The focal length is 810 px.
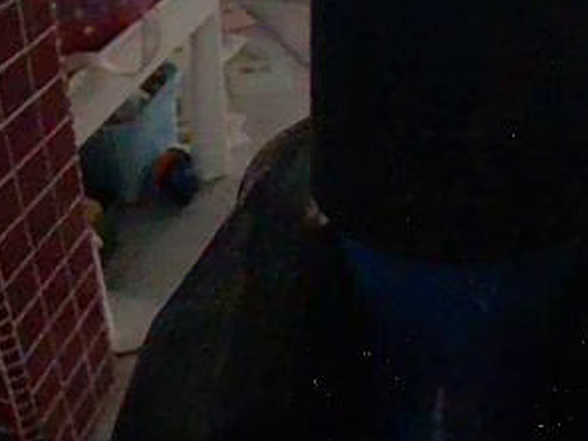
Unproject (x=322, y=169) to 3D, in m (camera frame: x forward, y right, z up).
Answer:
(0.065, 0.002, 0.004)

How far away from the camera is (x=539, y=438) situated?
7.2 centimetres

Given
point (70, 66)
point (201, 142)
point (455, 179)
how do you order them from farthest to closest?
point (201, 142) → point (70, 66) → point (455, 179)

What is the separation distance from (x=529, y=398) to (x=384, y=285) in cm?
1.9

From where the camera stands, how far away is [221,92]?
125.8 centimetres

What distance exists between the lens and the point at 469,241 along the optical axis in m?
0.061

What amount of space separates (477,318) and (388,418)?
0.014m

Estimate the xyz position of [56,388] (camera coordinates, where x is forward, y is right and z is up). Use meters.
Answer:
(0.895, -0.244, -0.170)

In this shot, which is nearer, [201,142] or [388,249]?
[388,249]

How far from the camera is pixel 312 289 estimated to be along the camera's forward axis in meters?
0.064

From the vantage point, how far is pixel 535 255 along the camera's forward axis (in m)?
0.063

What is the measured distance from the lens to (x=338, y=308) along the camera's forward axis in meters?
0.065

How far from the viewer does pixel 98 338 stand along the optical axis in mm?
959

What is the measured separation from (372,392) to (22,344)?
2.590 ft

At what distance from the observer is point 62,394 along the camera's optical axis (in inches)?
35.71

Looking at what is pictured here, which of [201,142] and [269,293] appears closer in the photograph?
[269,293]

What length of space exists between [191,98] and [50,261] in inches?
18.94

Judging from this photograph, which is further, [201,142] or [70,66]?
[201,142]

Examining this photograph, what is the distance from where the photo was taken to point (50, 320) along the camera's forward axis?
0.849m

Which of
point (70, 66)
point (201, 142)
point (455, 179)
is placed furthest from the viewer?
point (201, 142)

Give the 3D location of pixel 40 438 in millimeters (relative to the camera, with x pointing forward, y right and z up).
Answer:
(888, -256, -218)

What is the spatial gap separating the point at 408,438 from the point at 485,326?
0.047 feet
